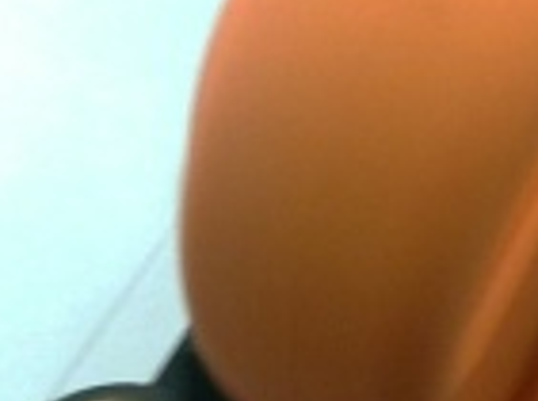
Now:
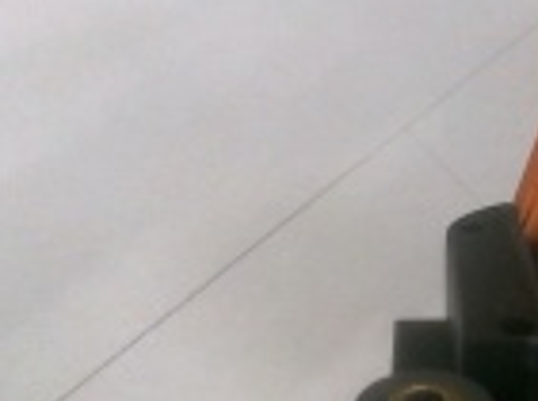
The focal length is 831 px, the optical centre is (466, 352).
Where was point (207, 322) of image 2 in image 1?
out of view
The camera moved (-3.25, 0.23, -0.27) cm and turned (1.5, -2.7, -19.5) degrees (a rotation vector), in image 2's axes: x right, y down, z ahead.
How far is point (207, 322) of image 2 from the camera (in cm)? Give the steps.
In image 1: out of view, so can't triangulate
Depth ~ 24.5 cm
